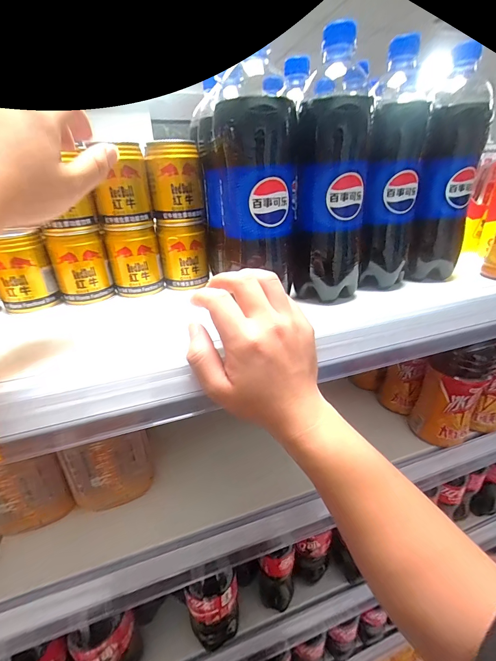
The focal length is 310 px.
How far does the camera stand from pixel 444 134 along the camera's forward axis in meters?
0.34

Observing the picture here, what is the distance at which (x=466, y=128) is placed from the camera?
34.6 cm

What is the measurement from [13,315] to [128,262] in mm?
151

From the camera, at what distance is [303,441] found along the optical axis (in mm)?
238

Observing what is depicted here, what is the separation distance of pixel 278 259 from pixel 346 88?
24.5 cm

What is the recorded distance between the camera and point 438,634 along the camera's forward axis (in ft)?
0.70

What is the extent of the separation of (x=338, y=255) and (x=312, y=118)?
13.6 cm

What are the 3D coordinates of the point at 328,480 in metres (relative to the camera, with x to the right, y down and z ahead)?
(0.062, 0.116, 0.241)

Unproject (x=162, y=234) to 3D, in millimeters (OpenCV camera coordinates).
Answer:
(-110, -124, 401)

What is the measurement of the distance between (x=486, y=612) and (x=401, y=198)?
0.37 m

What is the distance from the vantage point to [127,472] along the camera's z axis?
1.288ft

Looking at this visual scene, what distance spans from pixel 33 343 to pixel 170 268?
0.18 m

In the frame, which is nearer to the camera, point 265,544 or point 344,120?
point 344,120

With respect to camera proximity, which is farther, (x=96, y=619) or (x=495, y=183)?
(x=495, y=183)

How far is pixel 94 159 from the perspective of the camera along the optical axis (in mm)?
245

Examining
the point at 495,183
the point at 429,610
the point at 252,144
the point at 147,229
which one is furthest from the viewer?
the point at 495,183

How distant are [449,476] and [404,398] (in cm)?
17.2

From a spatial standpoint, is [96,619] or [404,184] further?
[96,619]

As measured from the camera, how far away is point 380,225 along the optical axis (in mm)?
372

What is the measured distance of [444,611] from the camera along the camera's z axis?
8.36 inches

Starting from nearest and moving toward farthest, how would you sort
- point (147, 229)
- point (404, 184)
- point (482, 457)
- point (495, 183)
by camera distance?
point (404, 184), point (147, 229), point (495, 183), point (482, 457)

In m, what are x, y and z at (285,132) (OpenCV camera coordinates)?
(0.035, -0.184, 0.288)

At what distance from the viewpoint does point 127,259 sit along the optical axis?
386 millimetres
